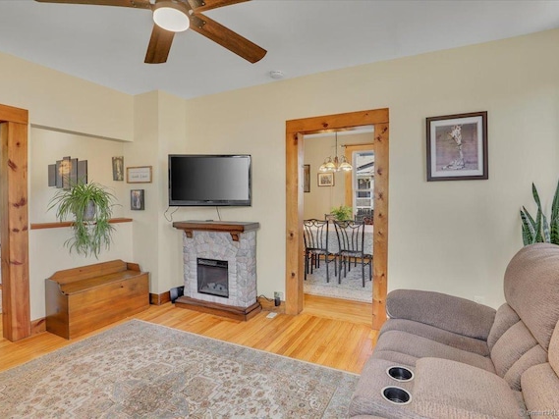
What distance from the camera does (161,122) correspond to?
149 inches

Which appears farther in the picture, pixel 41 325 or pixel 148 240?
pixel 148 240

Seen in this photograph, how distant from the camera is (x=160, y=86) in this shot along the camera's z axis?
3648 mm

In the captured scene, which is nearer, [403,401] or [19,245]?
[403,401]

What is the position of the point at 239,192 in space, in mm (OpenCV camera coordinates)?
(-468, -196, 3620)

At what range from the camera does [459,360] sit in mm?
1489

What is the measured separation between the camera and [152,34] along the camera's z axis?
6.28 feet

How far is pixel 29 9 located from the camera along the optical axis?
218cm

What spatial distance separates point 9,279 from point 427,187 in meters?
3.93

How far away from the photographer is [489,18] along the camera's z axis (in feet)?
7.11

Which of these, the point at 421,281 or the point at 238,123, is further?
the point at 238,123

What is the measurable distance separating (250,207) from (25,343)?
246 cm

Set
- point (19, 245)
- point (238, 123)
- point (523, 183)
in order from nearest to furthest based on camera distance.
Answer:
point (523, 183) < point (19, 245) < point (238, 123)

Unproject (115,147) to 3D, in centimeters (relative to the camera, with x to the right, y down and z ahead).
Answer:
(-218, -82, 418)

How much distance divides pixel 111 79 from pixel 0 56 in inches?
35.1

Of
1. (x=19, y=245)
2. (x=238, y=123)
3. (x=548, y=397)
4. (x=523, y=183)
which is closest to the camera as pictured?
(x=548, y=397)

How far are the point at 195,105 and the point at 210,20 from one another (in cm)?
245

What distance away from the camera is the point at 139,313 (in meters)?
3.55

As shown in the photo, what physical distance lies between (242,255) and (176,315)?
3.25 feet

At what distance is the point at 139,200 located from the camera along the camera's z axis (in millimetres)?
3905

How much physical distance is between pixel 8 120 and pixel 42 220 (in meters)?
2.42

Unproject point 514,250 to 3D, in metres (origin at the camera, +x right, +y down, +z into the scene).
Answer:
(1.93, 0.34, 2.44)

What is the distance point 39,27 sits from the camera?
7.96 ft
